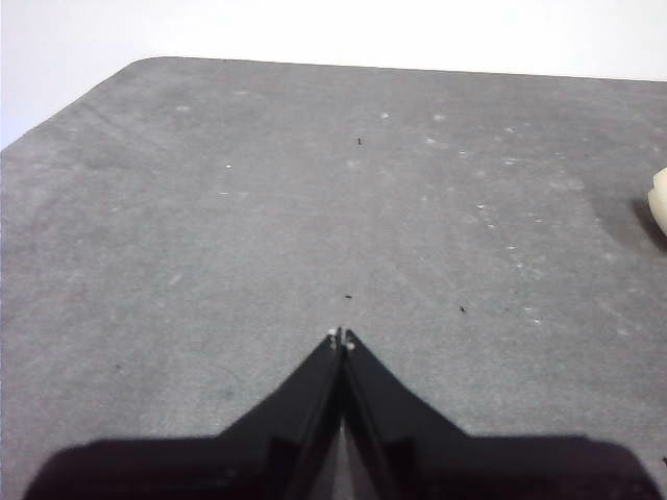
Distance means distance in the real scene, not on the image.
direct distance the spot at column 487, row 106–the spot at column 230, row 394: 48.9 cm
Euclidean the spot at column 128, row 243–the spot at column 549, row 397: 28.1 cm
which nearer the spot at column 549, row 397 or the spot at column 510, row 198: The spot at column 549, row 397
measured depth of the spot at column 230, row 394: 23.6 cm
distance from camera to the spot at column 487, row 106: 58.5 cm
